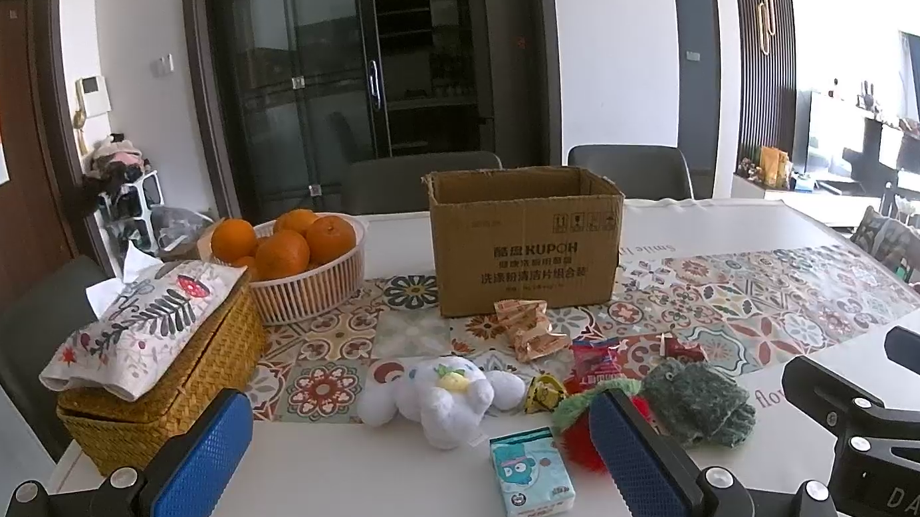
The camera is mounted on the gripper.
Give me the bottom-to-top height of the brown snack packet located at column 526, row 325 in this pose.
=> 0.033 m.
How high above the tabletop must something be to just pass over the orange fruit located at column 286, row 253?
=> 0.116 m.
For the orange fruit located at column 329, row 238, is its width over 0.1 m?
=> No.
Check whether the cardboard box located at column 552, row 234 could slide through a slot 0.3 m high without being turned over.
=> Yes.
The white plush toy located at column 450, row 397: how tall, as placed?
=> 0.069 m.
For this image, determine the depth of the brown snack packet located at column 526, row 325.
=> 0.441 m.
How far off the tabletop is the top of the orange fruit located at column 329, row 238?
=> 0.114 m.
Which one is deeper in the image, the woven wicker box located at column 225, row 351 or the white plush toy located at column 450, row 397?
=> The woven wicker box.
